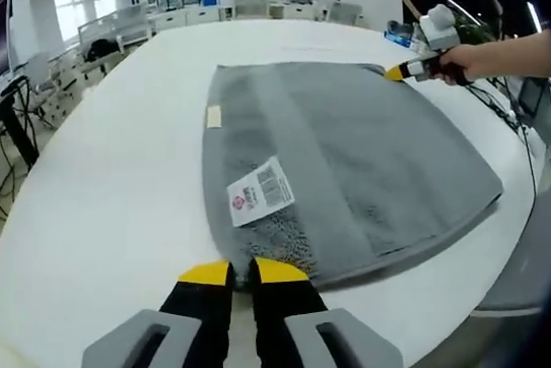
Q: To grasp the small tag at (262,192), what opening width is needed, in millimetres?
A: 45mm.
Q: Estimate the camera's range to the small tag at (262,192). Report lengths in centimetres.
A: 15.1cm.
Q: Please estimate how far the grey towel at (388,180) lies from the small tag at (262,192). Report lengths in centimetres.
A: 10.8cm.
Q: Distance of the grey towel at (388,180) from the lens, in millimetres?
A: 156mm.
